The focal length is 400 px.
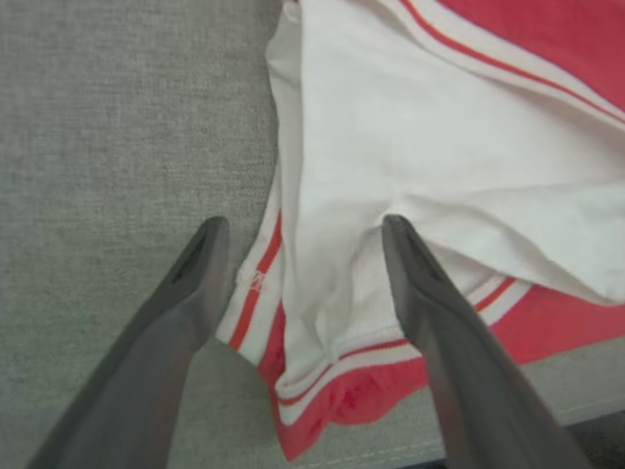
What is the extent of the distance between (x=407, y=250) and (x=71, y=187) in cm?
9.5

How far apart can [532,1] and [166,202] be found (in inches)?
6.12

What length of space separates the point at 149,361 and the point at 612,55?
0.20 metres

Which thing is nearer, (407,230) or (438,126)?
(407,230)

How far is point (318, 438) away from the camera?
14.2 centimetres

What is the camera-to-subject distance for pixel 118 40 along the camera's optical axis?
0.11 metres

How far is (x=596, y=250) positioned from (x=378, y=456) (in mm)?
111

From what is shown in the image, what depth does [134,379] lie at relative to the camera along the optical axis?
6.4cm

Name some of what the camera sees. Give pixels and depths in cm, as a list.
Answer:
- white sleeve [439, 165]: 13.9 cm

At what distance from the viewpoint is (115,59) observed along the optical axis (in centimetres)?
11.3

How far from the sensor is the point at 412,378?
0.459 feet

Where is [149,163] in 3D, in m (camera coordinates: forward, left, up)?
(0.117, 0.050, 0.022)

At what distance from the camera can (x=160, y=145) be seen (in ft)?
0.39

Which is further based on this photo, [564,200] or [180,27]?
[564,200]

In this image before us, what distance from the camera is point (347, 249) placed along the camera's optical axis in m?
0.13

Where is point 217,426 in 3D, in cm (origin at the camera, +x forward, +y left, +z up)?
(13.0, 3.1, -6.2)

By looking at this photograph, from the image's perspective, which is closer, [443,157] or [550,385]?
[443,157]

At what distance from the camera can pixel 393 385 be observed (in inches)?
5.45
